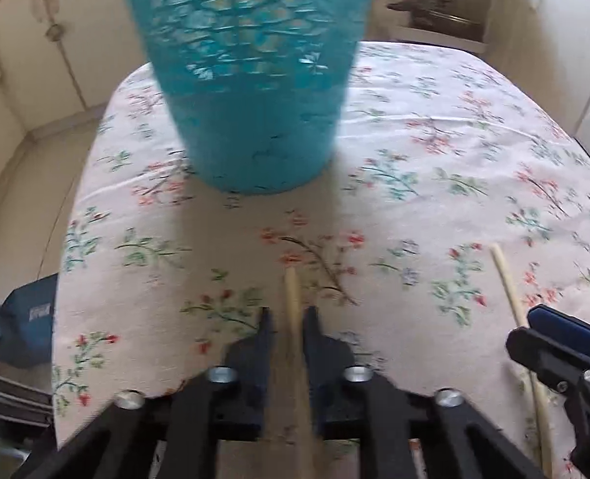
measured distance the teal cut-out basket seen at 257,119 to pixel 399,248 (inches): 3.8
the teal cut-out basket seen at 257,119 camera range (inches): 4.9
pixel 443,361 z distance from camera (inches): 4.6
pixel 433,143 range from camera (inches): 8.1
